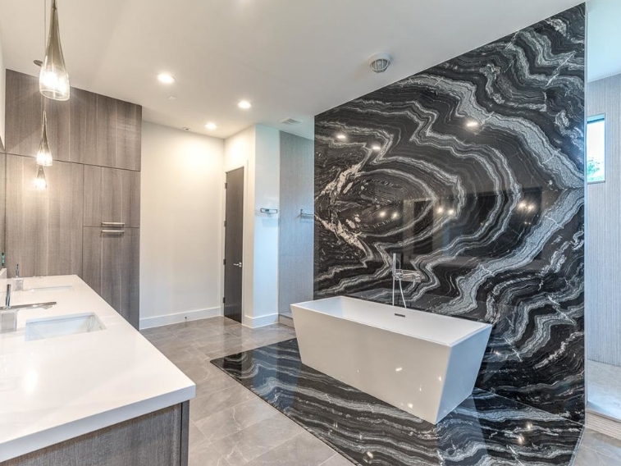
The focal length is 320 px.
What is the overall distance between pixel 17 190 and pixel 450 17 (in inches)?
165

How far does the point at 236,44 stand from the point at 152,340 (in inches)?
137

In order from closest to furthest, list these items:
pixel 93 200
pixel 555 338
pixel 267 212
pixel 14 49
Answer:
pixel 555 338 → pixel 14 49 → pixel 93 200 → pixel 267 212

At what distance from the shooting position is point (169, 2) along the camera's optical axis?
223 cm

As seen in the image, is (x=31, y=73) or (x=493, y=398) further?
(x=31, y=73)

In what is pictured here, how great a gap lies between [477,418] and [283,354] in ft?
6.52

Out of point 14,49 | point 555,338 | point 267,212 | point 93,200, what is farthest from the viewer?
point 267,212

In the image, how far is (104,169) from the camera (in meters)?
3.68

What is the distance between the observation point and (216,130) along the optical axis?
482 centimetres

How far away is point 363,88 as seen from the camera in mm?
3523

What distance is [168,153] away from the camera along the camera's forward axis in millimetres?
4672

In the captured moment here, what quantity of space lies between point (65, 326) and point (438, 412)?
2371 millimetres

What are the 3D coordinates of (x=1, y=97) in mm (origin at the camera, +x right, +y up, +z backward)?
(-2827, 1241, -2908)

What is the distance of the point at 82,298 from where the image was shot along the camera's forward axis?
207cm

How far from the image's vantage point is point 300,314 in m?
3.15

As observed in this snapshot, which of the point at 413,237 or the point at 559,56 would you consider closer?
the point at 559,56

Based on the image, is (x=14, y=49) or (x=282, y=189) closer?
(x=14, y=49)

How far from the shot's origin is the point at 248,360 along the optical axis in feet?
11.1

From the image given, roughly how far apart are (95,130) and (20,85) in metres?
0.71

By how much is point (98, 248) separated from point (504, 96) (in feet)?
14.3

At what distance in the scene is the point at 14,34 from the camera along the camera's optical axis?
8.45 ft

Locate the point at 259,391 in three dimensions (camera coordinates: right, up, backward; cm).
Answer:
(-44, -136, -273)

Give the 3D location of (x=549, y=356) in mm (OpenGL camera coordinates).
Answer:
(1785, -923, -2379)
